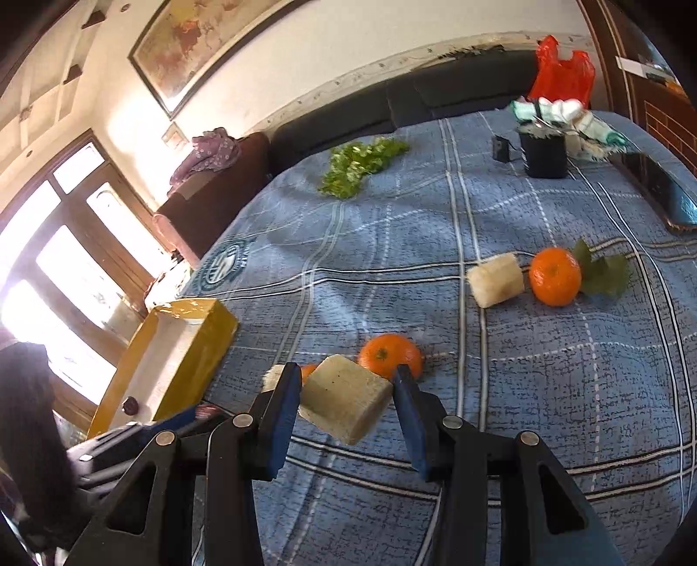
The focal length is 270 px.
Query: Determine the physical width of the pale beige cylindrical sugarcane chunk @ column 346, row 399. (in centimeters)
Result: 3.6
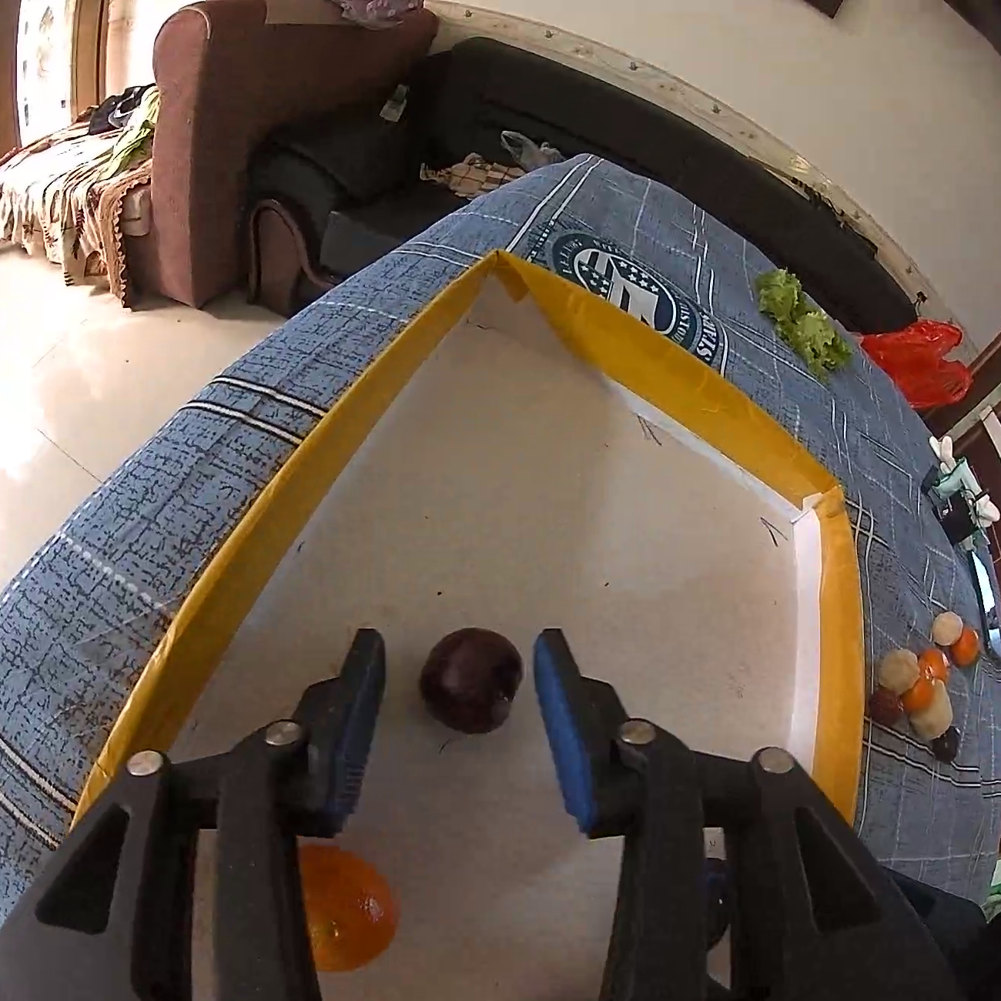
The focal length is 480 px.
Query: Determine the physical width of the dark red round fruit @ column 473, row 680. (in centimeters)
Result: 2.7
